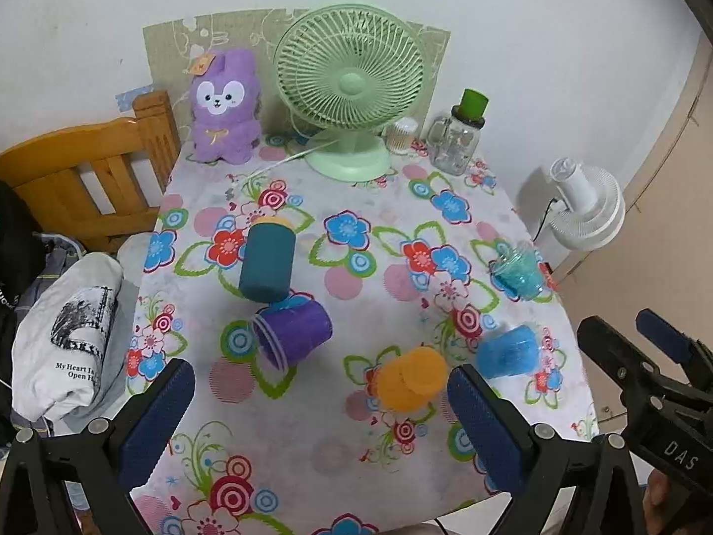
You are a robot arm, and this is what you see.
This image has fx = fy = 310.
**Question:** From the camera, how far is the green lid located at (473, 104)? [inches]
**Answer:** 18.1

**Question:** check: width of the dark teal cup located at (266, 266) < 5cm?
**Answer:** no

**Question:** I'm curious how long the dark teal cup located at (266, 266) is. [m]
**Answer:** 0.109

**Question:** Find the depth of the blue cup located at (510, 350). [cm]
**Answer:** 32.6

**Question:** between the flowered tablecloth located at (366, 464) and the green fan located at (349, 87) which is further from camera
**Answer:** green fan

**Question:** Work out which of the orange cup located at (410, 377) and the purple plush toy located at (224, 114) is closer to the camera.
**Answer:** orange cup

